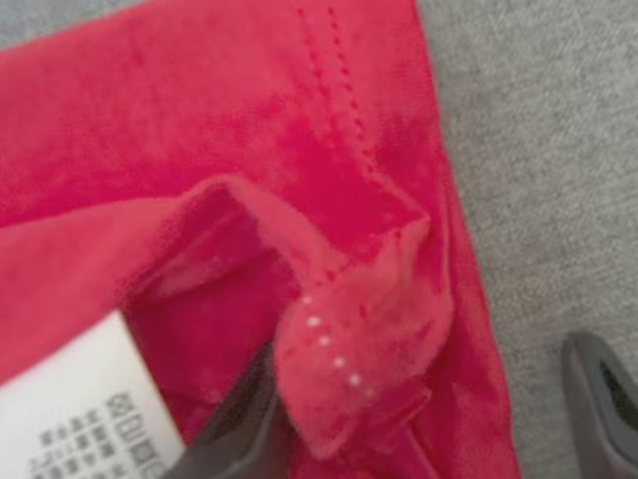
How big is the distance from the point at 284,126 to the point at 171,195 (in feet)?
0.07

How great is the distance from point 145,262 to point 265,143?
2.5 centimetres

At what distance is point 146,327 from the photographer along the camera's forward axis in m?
0.11

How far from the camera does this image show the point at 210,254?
0.337 feet

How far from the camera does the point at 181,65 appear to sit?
0.358ft

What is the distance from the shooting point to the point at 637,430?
0.07m

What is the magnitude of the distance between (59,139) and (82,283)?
26mm

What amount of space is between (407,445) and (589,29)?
0.07 m

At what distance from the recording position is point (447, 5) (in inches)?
4.51

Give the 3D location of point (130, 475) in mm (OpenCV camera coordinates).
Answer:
(-24, 30, 87)

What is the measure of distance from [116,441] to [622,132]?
86 millimetres

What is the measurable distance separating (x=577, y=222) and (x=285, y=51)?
52 mm

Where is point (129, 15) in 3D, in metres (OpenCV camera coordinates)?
(-0.029, -0.035, 0.112)

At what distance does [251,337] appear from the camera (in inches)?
4.06

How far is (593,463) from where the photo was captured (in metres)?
0.08

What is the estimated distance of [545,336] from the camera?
0.305 ft

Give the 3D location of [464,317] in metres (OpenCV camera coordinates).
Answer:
(0.021, 0.011, 0.094)

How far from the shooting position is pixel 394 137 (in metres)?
0.10
